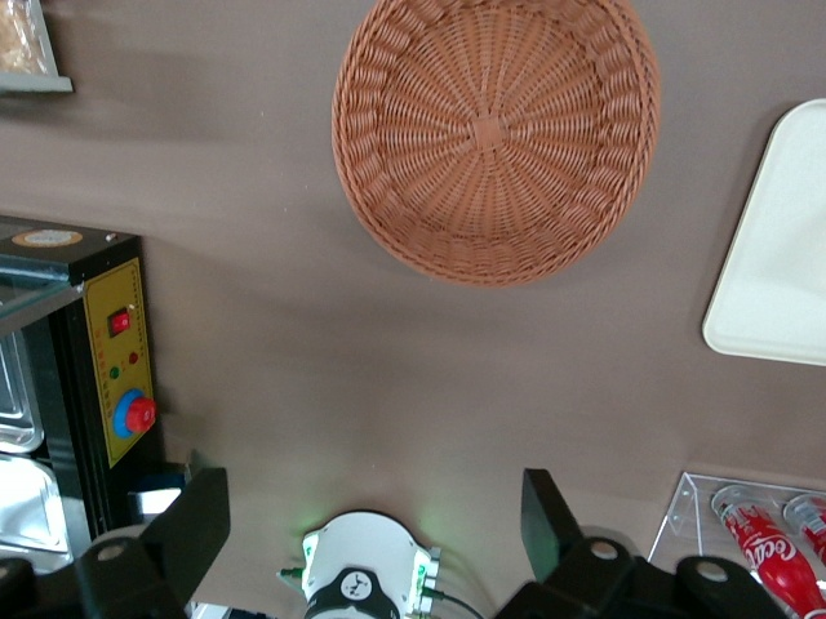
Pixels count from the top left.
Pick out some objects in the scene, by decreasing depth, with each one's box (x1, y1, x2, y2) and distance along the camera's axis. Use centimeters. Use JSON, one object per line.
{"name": "clear plastic bin", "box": [648, 472, 826, 592], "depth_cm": 67.3}
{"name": "white rectangular tray", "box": [703, 99, 826, 365], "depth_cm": 54.2}
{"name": "red Coca-Cola bottle", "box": [712, 486, 826, 619], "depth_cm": 54.0}
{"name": "black and yellow machine", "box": [0, 217, 163, 571], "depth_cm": 52.9}
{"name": "round wicker basket", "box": [333, 0, 660, 286], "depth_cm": 49.9}
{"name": "white rectangular tray", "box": [0, 0, 74, 95], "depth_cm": 49.7}

